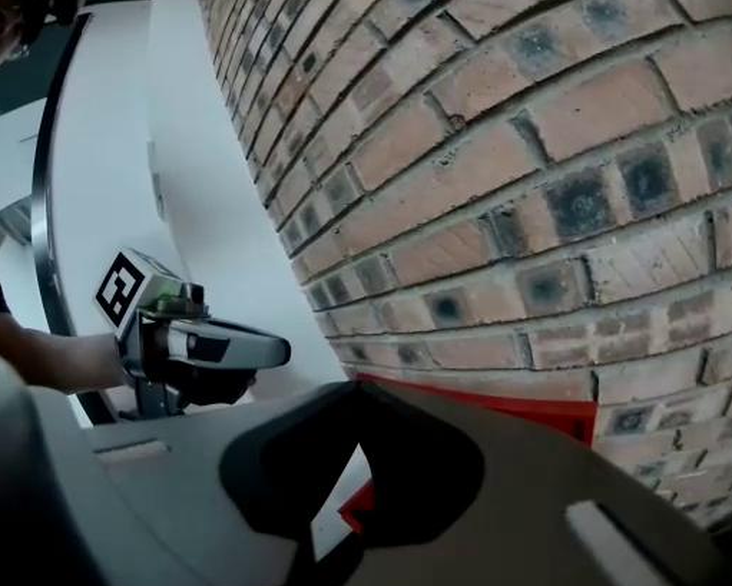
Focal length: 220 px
Work out how far pixel (178, 290) is from pixel (261, 215). [mm] Digits only.

274

Work out how far pixel (513, 181) is from pixel (514, 303). [mm] Digits only.

109

Work out how far pixel (474, 374) is from pixel (305, 244). [mm] Digits only.

323

Work out how far pixel (513, 181) is from the camera's viewpoint. [mm] Digits only.

140

Which one's further back, pixel (178, 290) or pixel (282, 288)?

pixel (282, 288)

From where this photo was taken, how far away is pixel (261, 215) (mm)? Digits only.

402

Tell me if pixel (514, 303) is beyond 400 mm from the camera. True or false?

false

Is pixel (474, 374) nearer than 100 mm to the camera or not? True or false?

false

